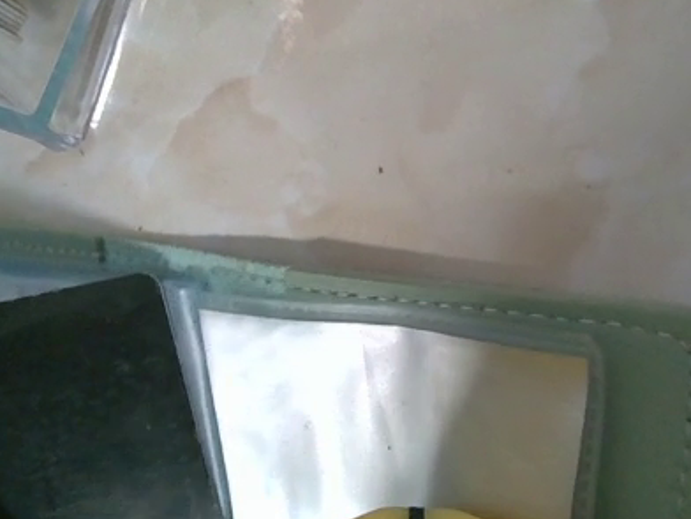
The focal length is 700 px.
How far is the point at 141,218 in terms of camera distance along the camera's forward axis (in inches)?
4.85

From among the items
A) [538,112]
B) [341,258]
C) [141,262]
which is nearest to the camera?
[538,112]

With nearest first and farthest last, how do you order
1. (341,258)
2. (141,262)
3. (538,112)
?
(538,112) → (341,258) → (141,262)

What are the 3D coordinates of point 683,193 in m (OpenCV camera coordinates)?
(0.037, -0.007, 0.073)

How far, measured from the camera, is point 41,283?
132 mm

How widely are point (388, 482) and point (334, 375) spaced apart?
18mm

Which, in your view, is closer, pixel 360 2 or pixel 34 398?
pixel 360 2

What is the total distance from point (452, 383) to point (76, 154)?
8.1cm

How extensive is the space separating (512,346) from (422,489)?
0.027 m

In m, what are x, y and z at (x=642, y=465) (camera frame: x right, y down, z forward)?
(0.036, 0.025, 0.080)

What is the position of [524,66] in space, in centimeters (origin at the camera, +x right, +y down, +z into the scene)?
(2.1, -2.3, 8.1)

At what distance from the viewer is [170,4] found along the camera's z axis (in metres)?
0.110

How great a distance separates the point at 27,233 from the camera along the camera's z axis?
14.1 centimetres

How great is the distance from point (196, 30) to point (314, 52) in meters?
0.022

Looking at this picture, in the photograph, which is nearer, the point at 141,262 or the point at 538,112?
the point at 538,112

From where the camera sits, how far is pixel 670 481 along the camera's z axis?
3.09 inches

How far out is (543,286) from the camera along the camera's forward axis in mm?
84

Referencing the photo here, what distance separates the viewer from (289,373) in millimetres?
106

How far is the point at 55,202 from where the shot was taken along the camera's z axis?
0.446 feet

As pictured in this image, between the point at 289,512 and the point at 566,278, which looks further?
the point at 289,512

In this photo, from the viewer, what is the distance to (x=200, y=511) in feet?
0.382

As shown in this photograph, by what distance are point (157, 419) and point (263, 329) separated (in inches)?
0.99
